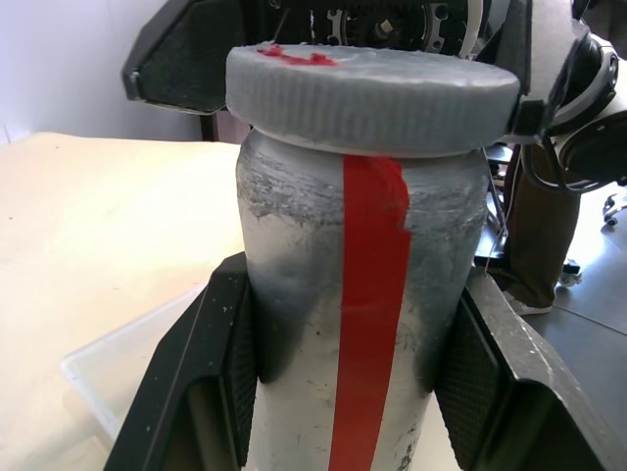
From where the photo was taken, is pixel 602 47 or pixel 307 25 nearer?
pixel 307 25

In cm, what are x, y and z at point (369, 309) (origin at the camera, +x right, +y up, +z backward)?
(0.9, -1.2, -6.3)

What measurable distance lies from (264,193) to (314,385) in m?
0.037

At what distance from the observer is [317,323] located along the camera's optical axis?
0.217 feet

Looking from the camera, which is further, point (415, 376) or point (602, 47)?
point (602, 47)

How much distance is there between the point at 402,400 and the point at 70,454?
7.11 inches

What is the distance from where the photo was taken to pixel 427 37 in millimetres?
105

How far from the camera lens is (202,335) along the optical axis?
6.4 cm

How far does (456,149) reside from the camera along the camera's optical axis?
0.057 m

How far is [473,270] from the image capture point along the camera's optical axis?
0.247 feet

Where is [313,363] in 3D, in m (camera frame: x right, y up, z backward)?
(0.000, -0.023, -0.071)

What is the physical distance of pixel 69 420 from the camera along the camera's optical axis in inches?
7.71

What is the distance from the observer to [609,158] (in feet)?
0.857

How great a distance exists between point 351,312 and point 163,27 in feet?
0.209

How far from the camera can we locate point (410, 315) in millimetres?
65

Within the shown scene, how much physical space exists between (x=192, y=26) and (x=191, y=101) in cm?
1.5

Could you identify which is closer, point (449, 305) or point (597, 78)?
point (449, 305)

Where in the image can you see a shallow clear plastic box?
(138,364)
